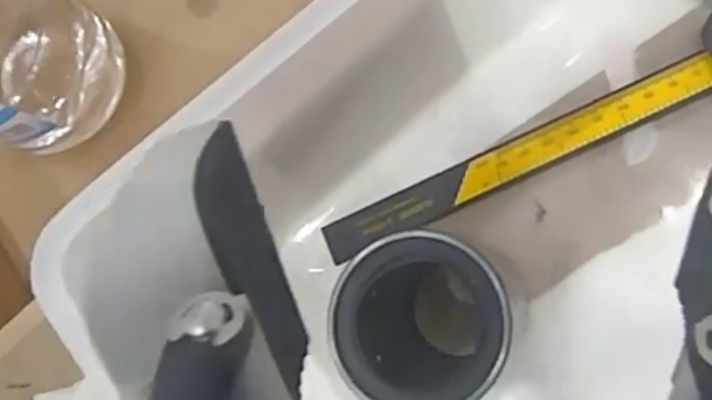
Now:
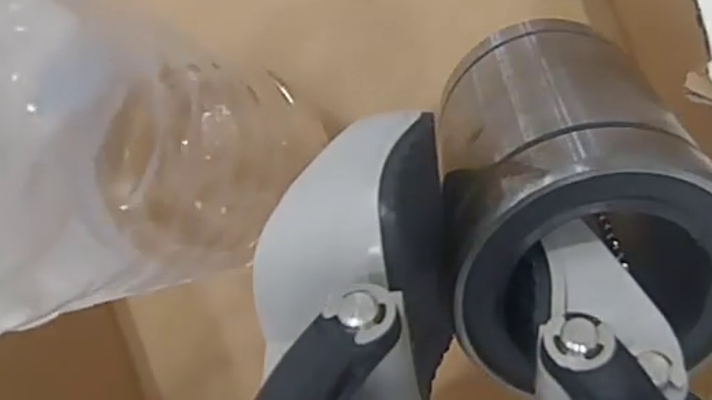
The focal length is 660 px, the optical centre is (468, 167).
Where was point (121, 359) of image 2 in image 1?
[3, 258]
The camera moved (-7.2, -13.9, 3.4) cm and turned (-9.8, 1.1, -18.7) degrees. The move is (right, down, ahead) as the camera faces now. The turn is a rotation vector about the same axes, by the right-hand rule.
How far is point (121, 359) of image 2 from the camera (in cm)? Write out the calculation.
Match in image 1: (3, 258)
Lens distortion: too large to triangulate
Depth by eye ≈ 22.5 cm
